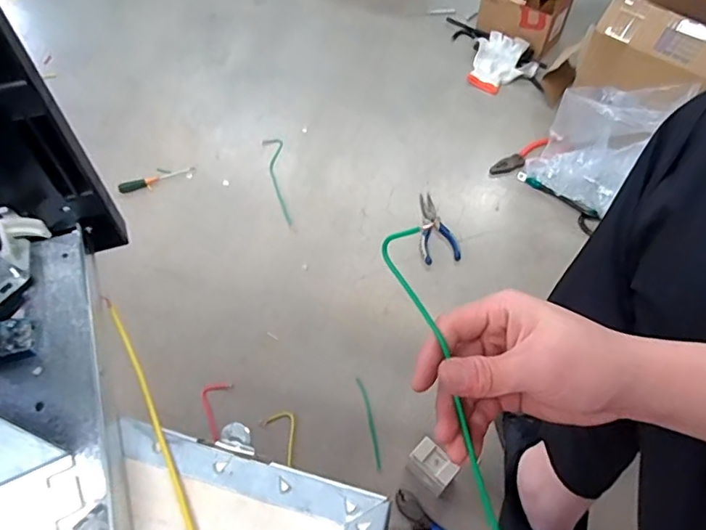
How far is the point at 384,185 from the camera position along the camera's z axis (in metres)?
1.03

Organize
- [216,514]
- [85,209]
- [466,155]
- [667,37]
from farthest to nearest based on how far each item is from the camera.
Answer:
[466,155], [667,37], [85,209], [216,514]

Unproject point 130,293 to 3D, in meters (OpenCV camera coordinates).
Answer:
(-0.381, 0.049, 0.906)

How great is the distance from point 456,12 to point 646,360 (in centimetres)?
120.8

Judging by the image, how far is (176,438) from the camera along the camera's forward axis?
32.6cm

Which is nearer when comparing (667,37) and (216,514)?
(216,514)

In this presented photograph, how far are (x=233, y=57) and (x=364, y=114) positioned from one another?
341mm

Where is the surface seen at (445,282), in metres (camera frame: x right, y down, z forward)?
(0.160, 0.029, 0.917)

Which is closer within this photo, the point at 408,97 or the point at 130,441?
the point at 130,441

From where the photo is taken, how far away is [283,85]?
1166 mm

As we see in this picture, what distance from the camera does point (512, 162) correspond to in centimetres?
103.6

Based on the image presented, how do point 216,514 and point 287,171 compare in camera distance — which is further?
point 287,171

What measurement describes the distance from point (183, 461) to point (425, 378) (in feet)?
0.50

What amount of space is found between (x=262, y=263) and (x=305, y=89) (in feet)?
1.49

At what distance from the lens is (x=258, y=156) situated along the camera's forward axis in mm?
1081

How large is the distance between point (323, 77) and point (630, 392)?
3.402 feet

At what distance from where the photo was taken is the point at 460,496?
740 mm

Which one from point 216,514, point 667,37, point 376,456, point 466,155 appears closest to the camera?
point 216,514

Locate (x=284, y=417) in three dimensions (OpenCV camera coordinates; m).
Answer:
(-0.103, 0.227, 0.788)

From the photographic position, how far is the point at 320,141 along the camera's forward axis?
110.6 cm

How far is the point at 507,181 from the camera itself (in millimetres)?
1027

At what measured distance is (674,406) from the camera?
12.58 inches

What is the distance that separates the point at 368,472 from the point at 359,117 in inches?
28.22
